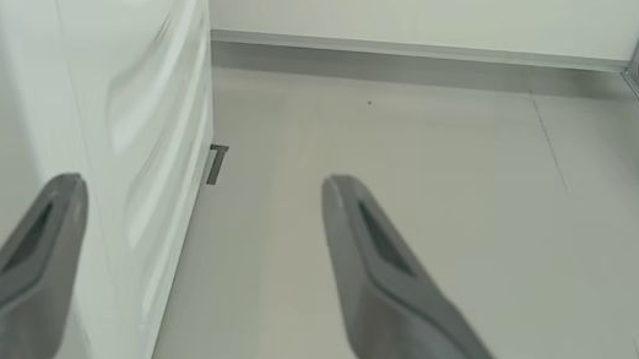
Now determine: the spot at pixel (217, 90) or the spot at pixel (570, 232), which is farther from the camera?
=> spot at pixel (217, 90)
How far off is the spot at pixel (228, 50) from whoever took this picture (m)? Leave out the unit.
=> 1.009
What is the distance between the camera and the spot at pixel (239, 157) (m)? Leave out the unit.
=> 0.790
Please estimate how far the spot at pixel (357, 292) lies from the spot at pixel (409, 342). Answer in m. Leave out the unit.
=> 0.015
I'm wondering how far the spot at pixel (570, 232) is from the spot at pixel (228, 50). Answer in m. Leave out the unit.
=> 0.575
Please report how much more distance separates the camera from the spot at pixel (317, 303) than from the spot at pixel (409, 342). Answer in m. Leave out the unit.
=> 0.541
